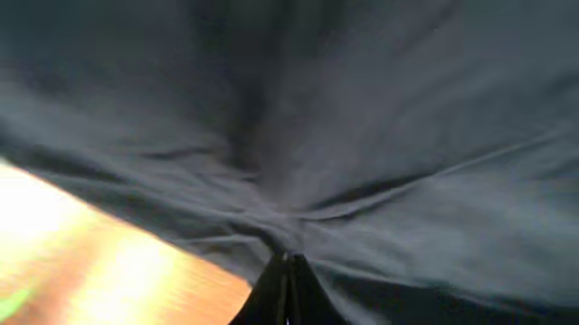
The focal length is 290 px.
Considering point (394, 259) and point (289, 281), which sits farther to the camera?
point (394, 259)

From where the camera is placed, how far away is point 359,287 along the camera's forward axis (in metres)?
0.157

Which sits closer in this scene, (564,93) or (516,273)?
(564,93)

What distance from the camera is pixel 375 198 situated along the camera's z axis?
0.139m

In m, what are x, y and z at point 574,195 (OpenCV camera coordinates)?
(0.108, 0.013, 0.109)

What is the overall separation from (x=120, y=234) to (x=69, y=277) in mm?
86

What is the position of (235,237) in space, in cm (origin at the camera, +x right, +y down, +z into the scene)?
(-2.8, 4.2, 16.1)

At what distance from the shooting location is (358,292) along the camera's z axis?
0.518 ft

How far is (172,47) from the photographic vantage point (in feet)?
0.406

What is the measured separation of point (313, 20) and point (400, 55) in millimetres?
34

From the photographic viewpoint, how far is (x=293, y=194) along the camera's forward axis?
147mm

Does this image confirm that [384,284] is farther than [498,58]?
Yes

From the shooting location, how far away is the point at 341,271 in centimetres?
15.8

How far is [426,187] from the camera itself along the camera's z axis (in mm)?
130

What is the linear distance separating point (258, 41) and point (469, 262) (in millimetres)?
141

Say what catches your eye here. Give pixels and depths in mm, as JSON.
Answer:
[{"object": "navy cloth", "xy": [362, 135], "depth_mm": 127}, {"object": "table", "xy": [90, 262], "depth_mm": 209}]

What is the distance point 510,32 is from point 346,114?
0.059m

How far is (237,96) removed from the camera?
0.428 ft
